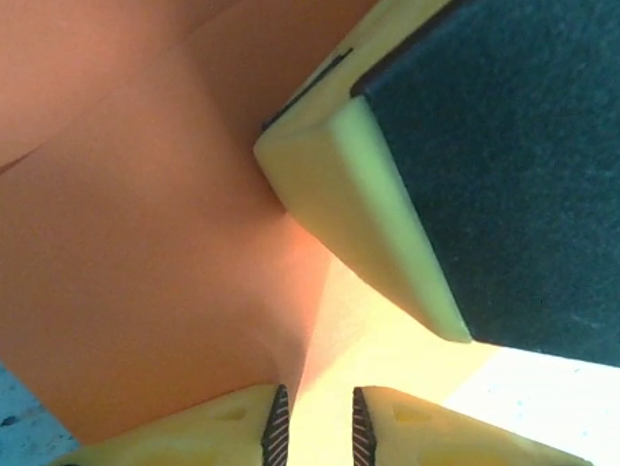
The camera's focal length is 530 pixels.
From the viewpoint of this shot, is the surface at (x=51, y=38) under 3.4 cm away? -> No.
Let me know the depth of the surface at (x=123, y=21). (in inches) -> 2.9 in.
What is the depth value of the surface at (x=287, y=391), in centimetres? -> 10.2 cm.
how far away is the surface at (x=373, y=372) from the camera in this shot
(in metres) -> 0.111 m.
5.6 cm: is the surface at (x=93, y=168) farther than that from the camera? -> Yes.
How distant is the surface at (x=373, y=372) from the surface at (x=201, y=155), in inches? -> 2.3 in.
